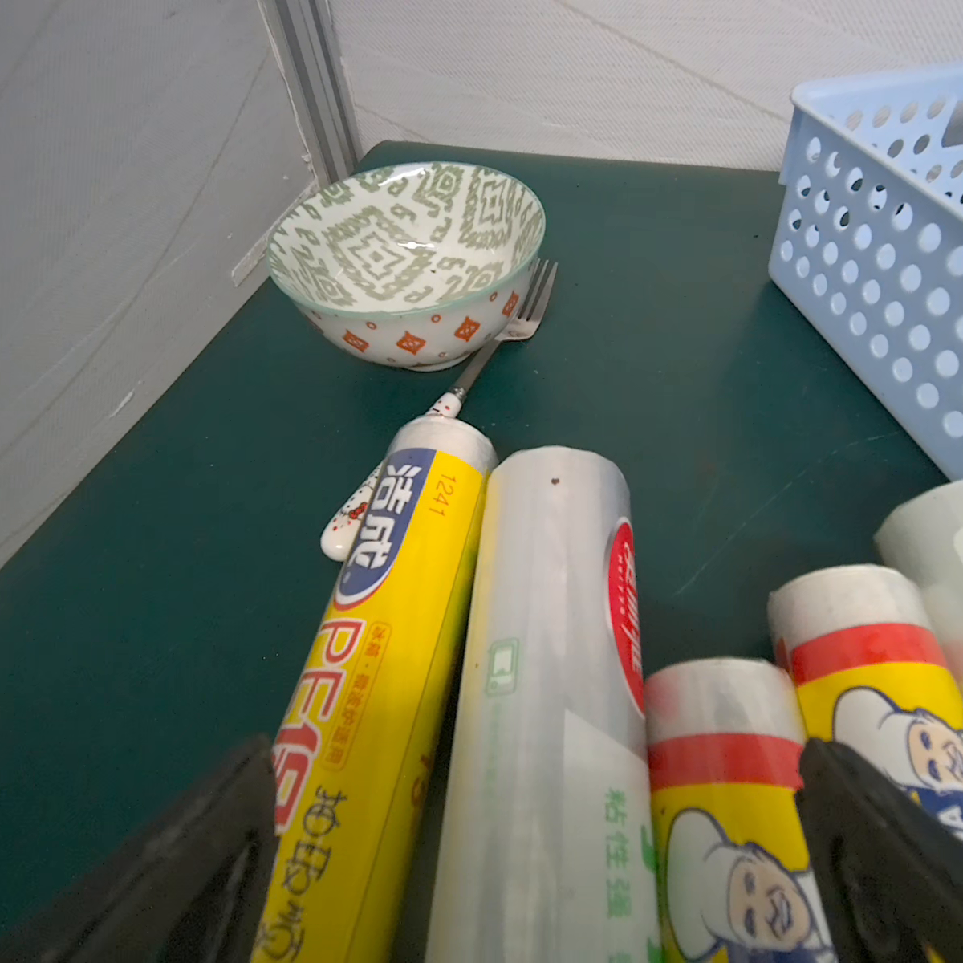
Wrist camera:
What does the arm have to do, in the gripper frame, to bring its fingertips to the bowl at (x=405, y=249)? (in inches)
Move 3.0 in left, 2.1 in up and 10.0 in forward.

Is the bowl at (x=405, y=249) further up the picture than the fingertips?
Yes.

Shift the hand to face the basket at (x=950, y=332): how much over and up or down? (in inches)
That's 5.7 in right and 1.6 in up.

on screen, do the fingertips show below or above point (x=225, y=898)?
In the image, the fingertips are above point (x=225, y=898).

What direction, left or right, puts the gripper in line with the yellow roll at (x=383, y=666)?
Going by the photo, left.

